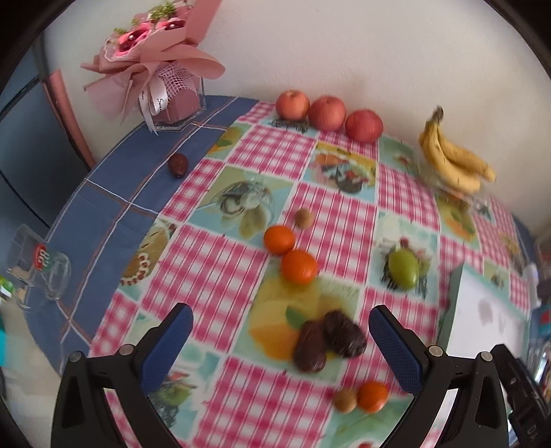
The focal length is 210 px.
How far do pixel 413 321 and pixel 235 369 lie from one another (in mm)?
221

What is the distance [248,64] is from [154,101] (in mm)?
262

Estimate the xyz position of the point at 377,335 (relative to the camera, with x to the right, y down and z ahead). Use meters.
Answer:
(0.051, 0.047, 0.092)

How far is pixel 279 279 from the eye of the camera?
0.24 metres

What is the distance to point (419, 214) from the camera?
289mm

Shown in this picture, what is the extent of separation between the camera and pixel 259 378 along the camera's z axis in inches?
7.31

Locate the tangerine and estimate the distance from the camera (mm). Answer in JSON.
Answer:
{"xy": [372, 396], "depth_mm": 154}

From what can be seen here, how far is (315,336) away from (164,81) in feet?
1.43

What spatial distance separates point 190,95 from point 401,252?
0.48m

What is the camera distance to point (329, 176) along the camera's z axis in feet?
1.02

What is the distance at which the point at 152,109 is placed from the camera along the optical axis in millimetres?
261

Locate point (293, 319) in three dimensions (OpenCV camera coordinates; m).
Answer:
(0.016, 0.083, 0.218)

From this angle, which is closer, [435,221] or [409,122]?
[435,221]

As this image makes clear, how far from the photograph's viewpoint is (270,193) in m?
0.29

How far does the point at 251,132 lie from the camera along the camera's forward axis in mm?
356

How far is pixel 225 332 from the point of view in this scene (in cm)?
20.7

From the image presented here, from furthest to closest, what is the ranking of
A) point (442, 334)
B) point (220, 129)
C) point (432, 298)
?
point (220, 129) → point (432, 298) → point (442, 334)

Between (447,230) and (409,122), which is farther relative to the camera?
(409,122)
